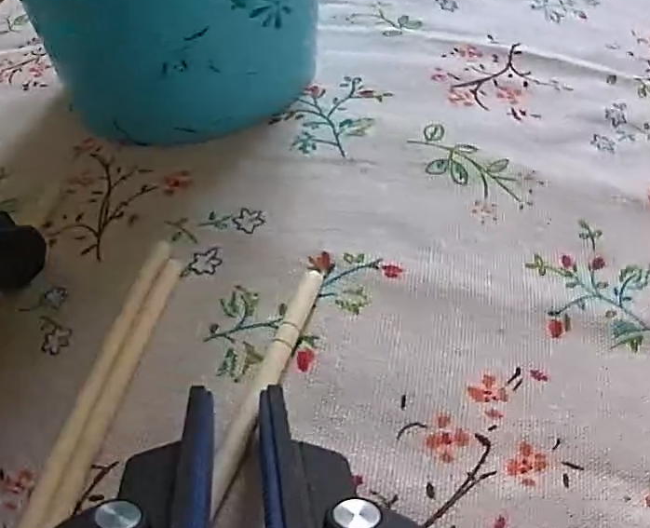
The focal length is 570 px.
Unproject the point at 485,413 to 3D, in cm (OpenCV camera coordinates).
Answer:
(3.8, 3.4, 12.7)

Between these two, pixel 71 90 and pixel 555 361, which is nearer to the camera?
pixel 555 361

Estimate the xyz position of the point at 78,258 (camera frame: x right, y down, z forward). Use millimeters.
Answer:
(-73, -2, 159)

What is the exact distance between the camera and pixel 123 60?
0.158 meters

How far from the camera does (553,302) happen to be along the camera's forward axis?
0.478 ft

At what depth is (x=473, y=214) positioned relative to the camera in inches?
6.55

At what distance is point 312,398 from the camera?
0.432 feet

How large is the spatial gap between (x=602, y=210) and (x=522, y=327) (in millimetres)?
54

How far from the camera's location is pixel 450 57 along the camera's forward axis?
0.218m

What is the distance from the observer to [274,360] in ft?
0.449

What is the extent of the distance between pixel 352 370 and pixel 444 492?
37mm

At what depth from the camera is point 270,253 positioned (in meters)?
0.159

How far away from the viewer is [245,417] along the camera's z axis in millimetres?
127

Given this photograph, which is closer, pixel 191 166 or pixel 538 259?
pixel 538 259

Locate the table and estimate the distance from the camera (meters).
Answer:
(612, 200), 0.167 meters

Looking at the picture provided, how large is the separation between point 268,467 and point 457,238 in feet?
0.303

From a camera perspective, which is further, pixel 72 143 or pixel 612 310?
pixel 72 143

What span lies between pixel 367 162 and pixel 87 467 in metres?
0.121
